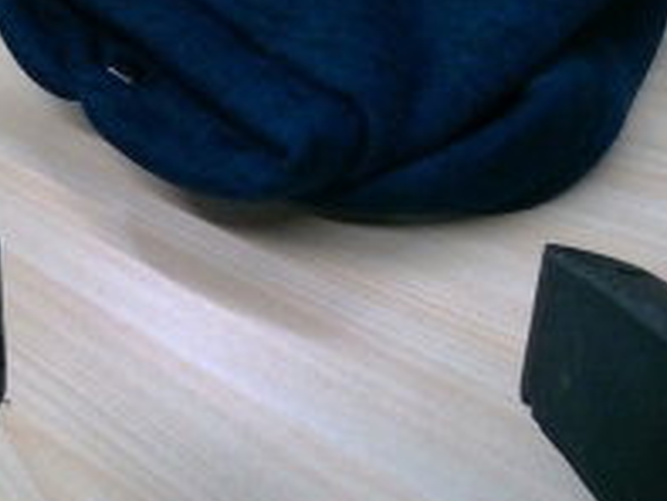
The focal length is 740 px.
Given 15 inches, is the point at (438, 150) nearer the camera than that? Yes
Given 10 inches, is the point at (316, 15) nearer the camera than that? Yes
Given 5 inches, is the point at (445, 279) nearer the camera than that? No
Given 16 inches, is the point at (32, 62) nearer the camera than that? Yes
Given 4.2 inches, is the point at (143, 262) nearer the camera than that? No
